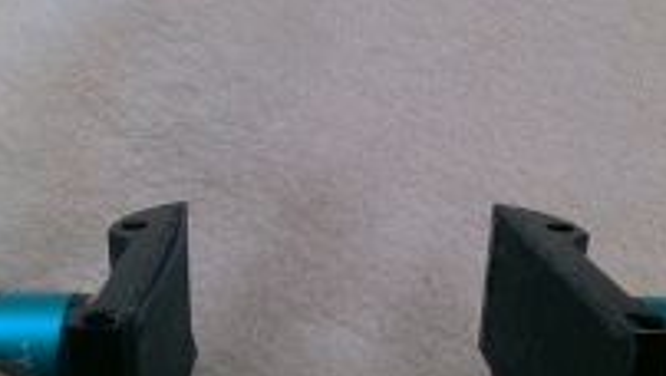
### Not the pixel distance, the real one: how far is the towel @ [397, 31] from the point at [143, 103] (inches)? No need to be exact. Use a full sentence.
The actual distance between the towel @ [397, 31] and the point at [143, 103] is close to 2 inches.

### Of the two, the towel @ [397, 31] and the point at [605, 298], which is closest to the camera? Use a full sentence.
Depth-wise, of the towel @ [397, 31] and the point at [605, 298], the nearer is the point at [605, 298].

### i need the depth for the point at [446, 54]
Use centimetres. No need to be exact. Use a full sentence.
Along the camera's viewing axis, the point at [446, 54] is 16 centimetres out.

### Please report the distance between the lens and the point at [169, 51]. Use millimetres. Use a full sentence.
The point at [169, 51] appears at a camera distance of 151 millimetres.

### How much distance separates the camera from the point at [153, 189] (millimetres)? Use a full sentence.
Looking through the camera, the point at [153, 189] is about 133 millimetres away.

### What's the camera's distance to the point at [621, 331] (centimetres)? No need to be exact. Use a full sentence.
The point at [621, 331] appears at a camera distance of 7 centimetres.

